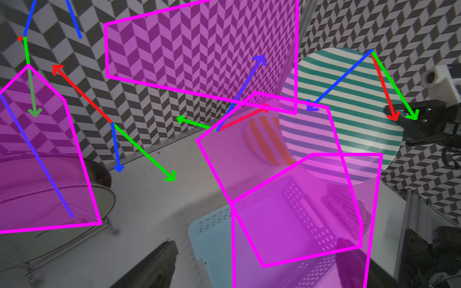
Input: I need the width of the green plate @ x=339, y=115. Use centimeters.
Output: 20.6 centimetres
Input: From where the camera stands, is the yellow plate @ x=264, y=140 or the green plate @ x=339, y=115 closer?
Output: the green plate
